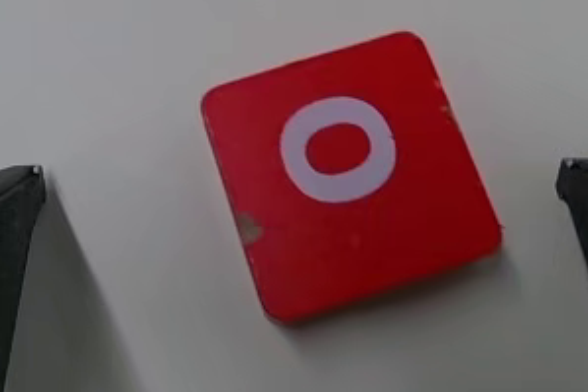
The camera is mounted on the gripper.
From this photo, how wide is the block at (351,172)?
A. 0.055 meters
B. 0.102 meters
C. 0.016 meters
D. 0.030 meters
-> D.
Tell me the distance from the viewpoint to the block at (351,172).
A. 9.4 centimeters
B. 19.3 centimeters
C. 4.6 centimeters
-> A.
